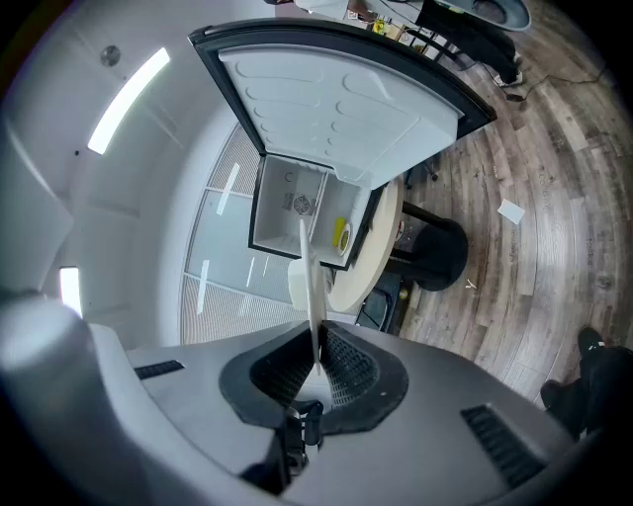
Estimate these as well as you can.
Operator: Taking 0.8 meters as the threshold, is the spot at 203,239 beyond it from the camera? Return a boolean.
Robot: True
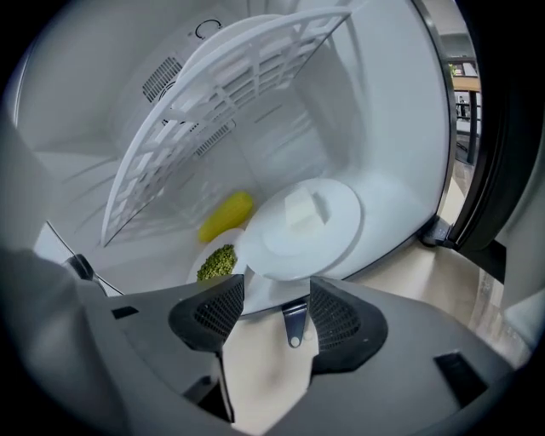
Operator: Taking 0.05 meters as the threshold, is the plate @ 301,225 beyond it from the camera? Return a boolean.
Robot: True
